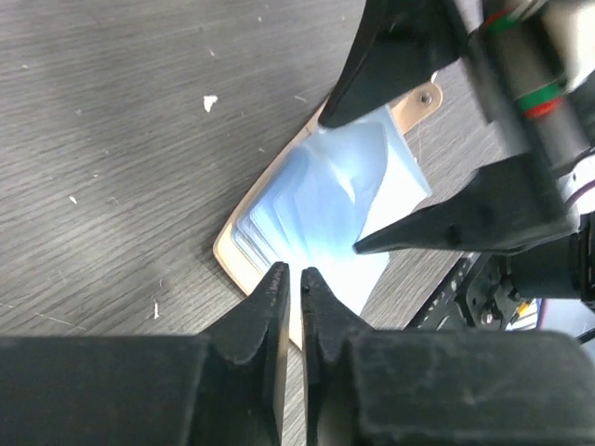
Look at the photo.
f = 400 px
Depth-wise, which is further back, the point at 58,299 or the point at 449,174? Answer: The point at 449,174.
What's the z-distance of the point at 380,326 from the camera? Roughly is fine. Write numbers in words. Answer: Twenty-seven centimetres.
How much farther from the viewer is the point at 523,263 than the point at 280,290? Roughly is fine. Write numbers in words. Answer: Twenty-five centimetres.
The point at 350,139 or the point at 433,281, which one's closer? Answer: The point at 350,139.
